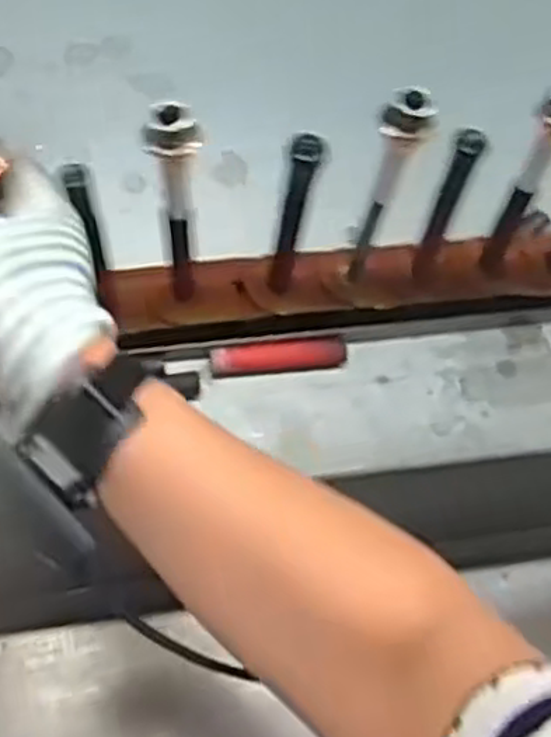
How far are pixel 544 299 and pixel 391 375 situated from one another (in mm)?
126

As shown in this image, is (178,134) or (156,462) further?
(178,134)

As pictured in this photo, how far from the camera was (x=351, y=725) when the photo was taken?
1.231 feet

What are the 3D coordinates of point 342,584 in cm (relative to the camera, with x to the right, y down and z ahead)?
(2.7, 8.5, 37.8)

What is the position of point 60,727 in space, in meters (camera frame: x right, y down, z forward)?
(-0.160, 0.264, 0.713)

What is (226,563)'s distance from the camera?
1.293ft

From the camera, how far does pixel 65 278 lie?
1.375 feet

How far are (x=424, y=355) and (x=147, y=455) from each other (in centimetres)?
27.2

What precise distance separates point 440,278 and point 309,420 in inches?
5.38

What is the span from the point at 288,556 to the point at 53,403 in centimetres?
12.2

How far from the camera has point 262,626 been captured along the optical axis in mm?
389

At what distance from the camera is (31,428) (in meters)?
0.415

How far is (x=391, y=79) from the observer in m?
1.166

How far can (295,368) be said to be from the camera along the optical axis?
615mm

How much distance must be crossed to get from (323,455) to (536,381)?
0.163 m

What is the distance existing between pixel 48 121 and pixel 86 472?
0.375 metres

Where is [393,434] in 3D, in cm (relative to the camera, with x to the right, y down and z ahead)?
(7.5, 4.0, 59.5)

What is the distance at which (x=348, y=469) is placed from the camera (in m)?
0.577

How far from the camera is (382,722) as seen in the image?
369 millimetres
